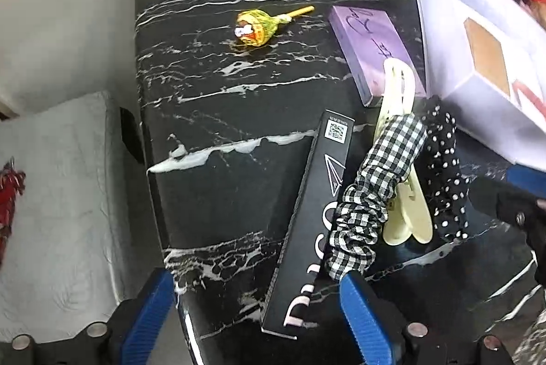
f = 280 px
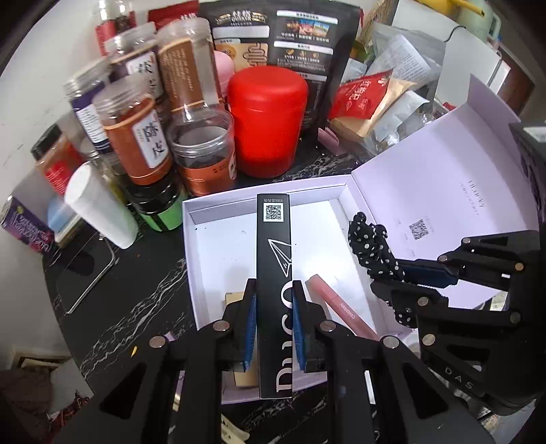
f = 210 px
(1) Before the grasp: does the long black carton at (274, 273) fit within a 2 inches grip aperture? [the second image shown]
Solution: Yes
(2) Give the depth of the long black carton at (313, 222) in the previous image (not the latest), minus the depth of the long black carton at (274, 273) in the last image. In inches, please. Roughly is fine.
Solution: 1 inch
